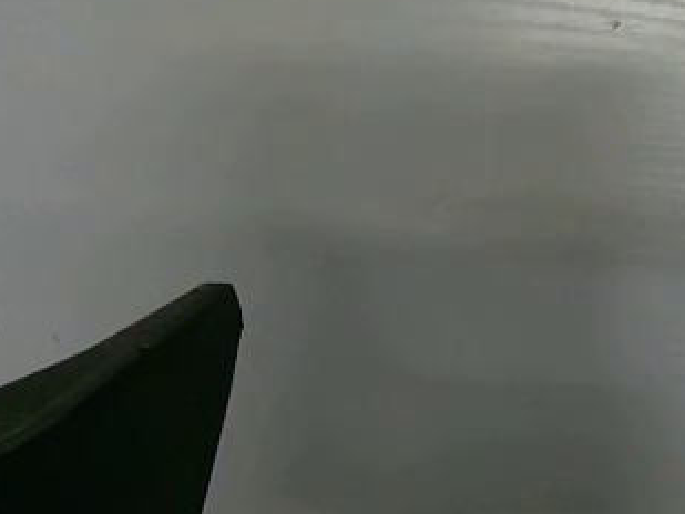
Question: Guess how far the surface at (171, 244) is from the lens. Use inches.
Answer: 9.2

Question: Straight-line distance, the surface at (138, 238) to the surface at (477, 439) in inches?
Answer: 4.0

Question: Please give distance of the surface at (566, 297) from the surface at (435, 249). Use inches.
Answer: 1.3

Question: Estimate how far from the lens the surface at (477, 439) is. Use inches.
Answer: 8.8

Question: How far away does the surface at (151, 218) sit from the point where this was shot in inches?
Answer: 9.2

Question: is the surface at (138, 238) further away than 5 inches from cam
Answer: yes

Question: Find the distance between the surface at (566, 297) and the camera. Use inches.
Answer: 8.2

